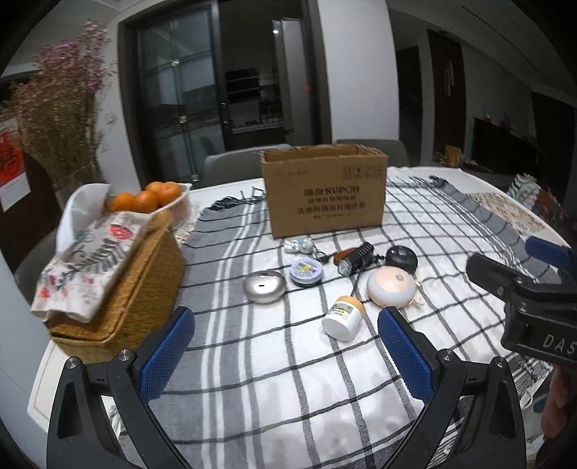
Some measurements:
Quick one: the pink round lamp near column 391, row 287 nearer the lens than the small trinket near column 298, row 245? Yes.
Which object lies further away from the lens, the round blue tin near column 305, row 271 or the wicker basket near column 119, row 289? The round blue tin.
What's the z-distance of the surface at column 371, row 330 from the camera? 9.6 inches.
Could you estimate how far the black flashlight near column 355, row 259 is from the camera? 12.7 inches.
How far into the scene is the surface at column 330, row 400, counting from the camera? 7.1 inches.
What's the distance to the open cardboard box near column 325, row 193 from the camera position? 15.2 inches.
Give the depth of the silver oval case near column 264, row 286 relative to the camera. 11.6 inches.
Say whether the surface at column 351, row 383 sits closer to the lens than the surface at column 156, row 279 does. Yes.
